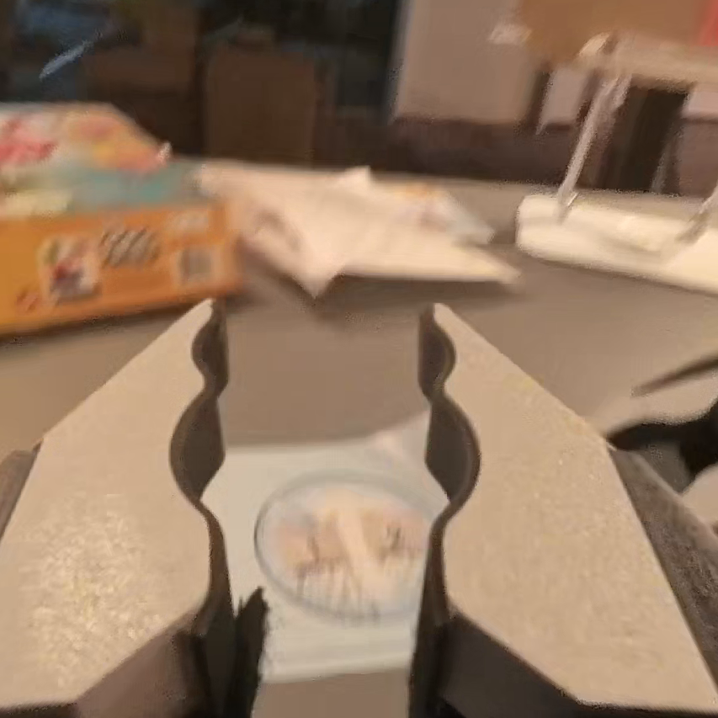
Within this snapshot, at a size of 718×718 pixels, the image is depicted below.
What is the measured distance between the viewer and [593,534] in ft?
0.269

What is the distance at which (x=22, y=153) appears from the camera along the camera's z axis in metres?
0.470

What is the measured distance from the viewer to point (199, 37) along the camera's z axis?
3166mm

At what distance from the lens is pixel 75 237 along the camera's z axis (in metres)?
0.394

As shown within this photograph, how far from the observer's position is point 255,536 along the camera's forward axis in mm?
289

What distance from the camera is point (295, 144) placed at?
9.848 feet

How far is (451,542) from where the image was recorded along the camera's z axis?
0.080m
